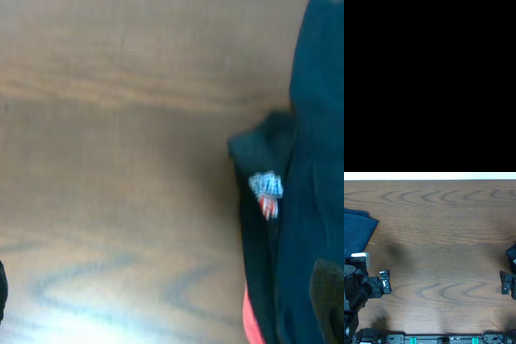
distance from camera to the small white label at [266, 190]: 31.3 cm
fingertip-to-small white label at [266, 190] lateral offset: 11.0 cm right
